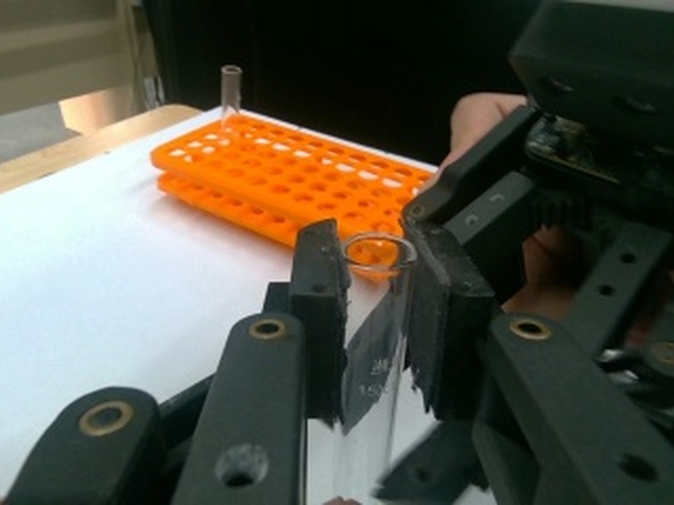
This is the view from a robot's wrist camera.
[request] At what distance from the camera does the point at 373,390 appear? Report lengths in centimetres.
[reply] 9.7 centimetres
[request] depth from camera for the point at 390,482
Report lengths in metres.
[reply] 0.096 metres
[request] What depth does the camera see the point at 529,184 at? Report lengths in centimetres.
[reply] 13.4 centimetres
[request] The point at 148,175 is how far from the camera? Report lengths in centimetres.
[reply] 45.6 centimetres
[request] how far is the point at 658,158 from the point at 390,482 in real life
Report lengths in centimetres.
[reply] 10.0 centimetres
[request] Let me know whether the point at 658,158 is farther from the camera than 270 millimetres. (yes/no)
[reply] no
